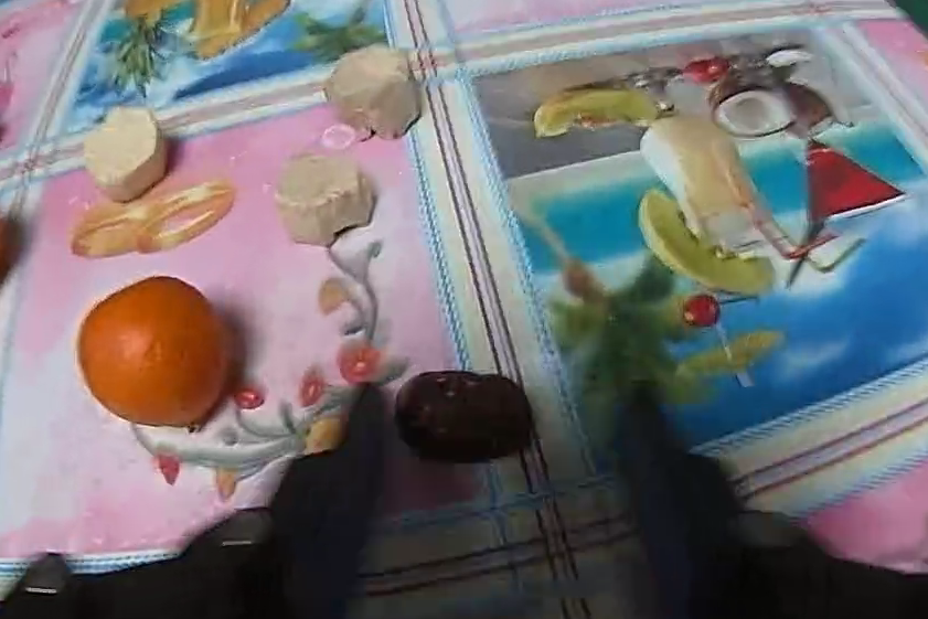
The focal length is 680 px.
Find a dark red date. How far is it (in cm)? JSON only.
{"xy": [465, 415], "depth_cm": 11.9}
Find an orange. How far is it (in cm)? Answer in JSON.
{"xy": [156, 351], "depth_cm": 11.6}
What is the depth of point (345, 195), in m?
0.157
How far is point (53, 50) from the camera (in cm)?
23.5
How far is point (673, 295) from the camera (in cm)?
14.7
